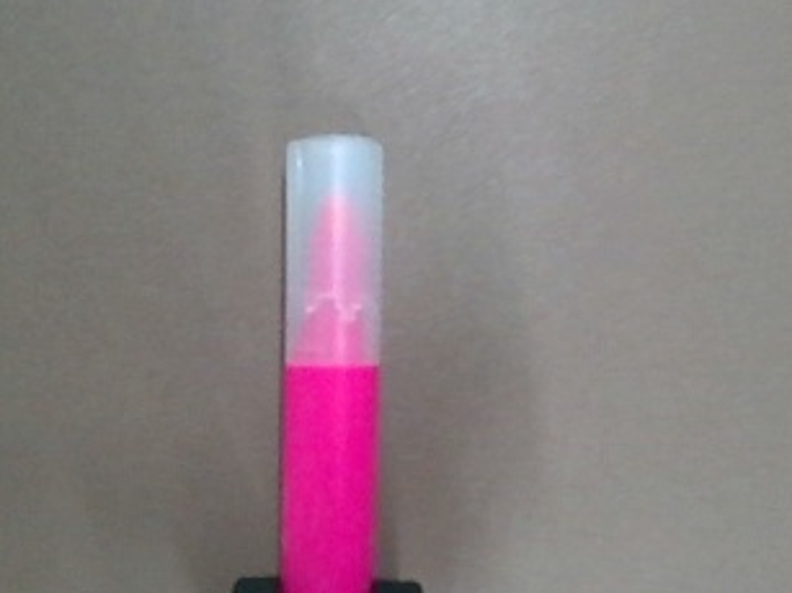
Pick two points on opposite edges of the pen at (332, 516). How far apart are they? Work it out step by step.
Physical size ~ 1.5 cm
Edges: (281, 516), (377, 517)
Size in the image = sqrt((377 - 281)**2 + (517 - 516)**2) = 96 px
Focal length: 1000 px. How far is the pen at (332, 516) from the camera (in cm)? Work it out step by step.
Distance from the camera = focal length * physical size / size in the image = 1000 * 1.5 / 96 = 15.6 cm
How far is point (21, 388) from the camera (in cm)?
16.2
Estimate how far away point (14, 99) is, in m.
0.16
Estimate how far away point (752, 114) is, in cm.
17.0
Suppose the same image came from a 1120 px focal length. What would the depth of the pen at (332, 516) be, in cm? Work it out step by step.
Distance from the camera = focal length * physical size / size in the image = 1120 * 1.5 / 96 = 17.5 cm
